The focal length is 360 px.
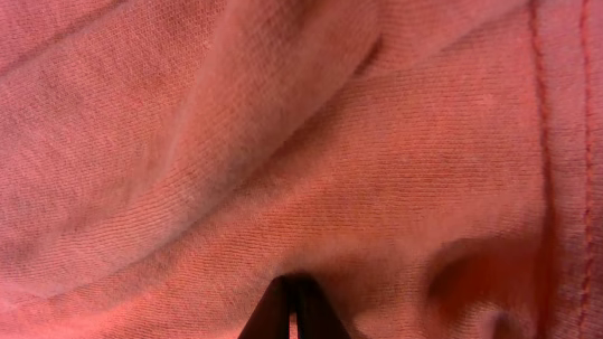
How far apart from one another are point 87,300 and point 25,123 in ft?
0.186

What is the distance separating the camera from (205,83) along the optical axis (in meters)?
0.079

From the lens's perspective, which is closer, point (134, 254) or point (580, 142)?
point (580, 142)

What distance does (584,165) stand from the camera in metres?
0.075

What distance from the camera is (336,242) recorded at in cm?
8.9

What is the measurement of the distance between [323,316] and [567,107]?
0.211ft

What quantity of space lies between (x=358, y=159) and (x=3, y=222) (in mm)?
105

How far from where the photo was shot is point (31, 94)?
0.092m

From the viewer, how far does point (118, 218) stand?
0.097 m

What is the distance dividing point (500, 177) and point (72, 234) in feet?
0.363

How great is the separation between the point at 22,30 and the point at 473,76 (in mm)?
105

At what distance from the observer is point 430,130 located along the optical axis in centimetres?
7.7

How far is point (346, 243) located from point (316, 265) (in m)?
0.011

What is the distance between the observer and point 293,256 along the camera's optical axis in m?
0.093

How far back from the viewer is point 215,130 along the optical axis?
8.0cm

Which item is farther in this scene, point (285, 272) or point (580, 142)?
point (285, 272)

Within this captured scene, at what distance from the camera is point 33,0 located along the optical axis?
8.4 centimetres

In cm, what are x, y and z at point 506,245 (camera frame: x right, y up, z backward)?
(4.8, -1.8, -8.5)

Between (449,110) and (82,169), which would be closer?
(449,110)

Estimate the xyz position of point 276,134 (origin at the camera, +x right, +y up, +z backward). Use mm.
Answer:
(-6, 8, -81)

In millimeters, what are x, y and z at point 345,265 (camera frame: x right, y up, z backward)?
(11, -24, -91)
